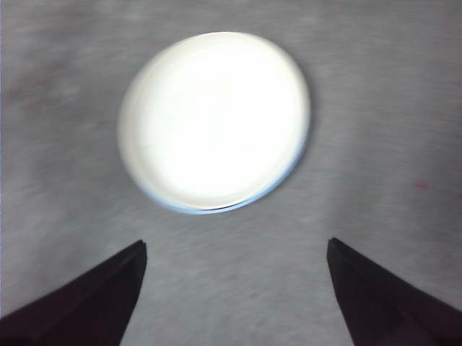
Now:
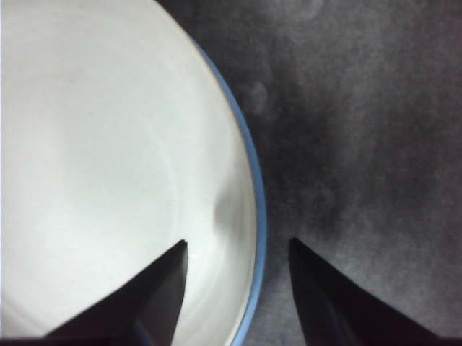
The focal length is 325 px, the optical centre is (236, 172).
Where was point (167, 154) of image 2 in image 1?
[254, 114]
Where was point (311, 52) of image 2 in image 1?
[313, 85]
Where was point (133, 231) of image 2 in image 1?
[232, 144]
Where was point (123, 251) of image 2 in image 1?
[225, 152]
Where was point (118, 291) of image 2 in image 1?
on the gripper
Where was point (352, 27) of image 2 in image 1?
[326, 80]
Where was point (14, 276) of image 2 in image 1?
[159, 165]
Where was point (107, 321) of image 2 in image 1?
on the gripper
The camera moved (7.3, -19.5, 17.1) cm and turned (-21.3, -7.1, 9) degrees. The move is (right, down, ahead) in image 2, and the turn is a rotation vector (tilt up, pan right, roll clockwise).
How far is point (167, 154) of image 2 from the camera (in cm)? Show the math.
In image 1: (254, 114)
Lens distortion: small
With the camera's turn undone = (254, 114) rotated by (21.3, 7.1, -9) degrees = (280, -34)
Parallax in y = -34 − 154 = -188 px
Pixels from centre = -34 − 172 = -206 px
Depth = (focal length × move down − pixels from centre × move ahead) ÷ parallax = (325 × (-19.5) − (-206) × 17.1) ÷ (-188) = (-6337.5 − (-3522.6)) ÷ (-188) = -2814.9 ÷ (-188) = 15.0 cm
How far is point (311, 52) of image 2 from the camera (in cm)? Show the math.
In image 1: (313, 85)
Lens distortion: small
With the camera's turn undone = (313, 85) rotated by (21.3, 7.1, -9) degrees = (349, -93)
Parallax in y = -93 − 52 = -145 px
Pixels from centre = -93 − 172 = -265 px
Depth = (focal length × move down − pixels from centre × move ahead) ÷ parallax = (325 × (-19.5) − (-265) × 17.1) ÷ (-145) = (-6337.5 − (-4531.5)) ÷ (-145) = -1806 ÷ (-145) = 12.5 cm
